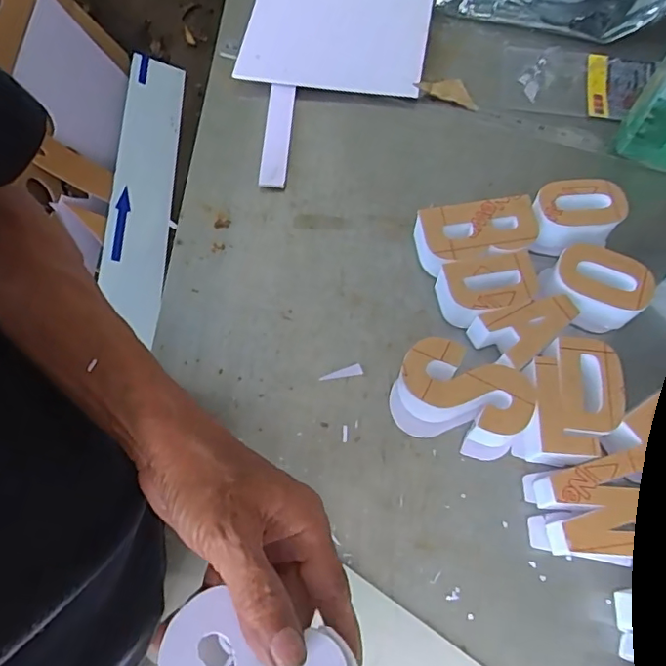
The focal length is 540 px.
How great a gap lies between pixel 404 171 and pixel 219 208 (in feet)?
0.682

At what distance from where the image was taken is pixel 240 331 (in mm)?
528

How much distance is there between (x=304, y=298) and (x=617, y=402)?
0.295 meters

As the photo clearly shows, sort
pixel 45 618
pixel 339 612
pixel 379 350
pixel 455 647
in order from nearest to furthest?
pixel 45 618
pixel 339 612
pixel 455 647
pixel 379 350

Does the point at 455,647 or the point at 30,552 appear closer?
the point at 30,552

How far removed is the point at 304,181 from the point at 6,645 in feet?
1.605

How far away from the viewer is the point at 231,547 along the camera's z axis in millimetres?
248

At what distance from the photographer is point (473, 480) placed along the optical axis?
47.3cm

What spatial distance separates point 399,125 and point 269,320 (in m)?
0.285

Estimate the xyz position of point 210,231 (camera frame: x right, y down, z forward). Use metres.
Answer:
(-0.128, -0.106, 0.569)

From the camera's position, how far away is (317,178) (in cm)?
59.9

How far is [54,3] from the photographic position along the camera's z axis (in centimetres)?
137.1

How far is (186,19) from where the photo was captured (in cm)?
178.7

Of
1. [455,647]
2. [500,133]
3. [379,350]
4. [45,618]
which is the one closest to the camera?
[45,618]

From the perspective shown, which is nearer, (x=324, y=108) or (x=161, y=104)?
(x=324, y=108)

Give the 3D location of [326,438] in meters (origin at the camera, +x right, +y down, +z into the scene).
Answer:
(-0.006, 0.095, 0.487)

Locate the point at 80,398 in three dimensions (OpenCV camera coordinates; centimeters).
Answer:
(-13.7, 3.6, 29.4)

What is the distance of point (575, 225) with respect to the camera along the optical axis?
1.732 ft

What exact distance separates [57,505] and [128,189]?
1.409 metres

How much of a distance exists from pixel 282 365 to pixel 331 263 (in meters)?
0.121

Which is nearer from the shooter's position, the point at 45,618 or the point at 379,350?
the point at 45,618

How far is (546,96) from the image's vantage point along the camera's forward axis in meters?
0.638

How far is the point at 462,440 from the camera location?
18.99 inches
